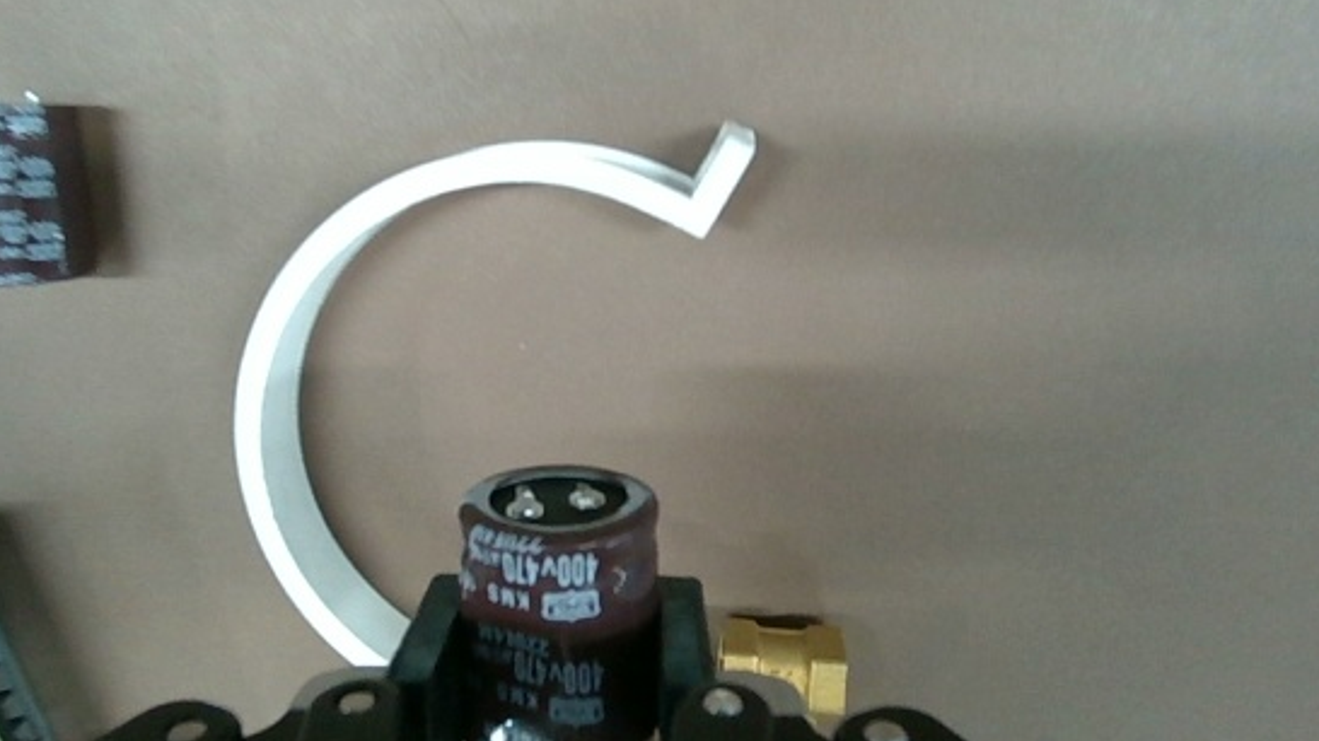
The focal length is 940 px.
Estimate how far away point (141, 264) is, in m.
0.265
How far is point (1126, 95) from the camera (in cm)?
23.8
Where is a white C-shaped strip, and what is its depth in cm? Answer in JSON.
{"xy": [336, 599], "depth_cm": 26.4}
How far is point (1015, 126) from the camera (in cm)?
24.2
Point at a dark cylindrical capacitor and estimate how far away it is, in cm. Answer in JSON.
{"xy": [25, 203], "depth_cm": 23.8}
